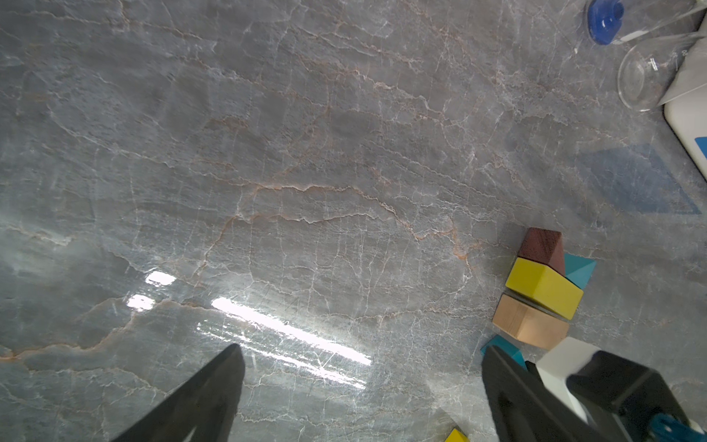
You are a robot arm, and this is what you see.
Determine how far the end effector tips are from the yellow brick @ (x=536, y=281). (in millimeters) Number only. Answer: 196
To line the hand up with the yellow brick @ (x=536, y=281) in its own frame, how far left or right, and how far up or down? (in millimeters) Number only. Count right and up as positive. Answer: 154, -55
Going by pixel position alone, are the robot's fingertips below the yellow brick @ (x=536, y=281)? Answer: yes
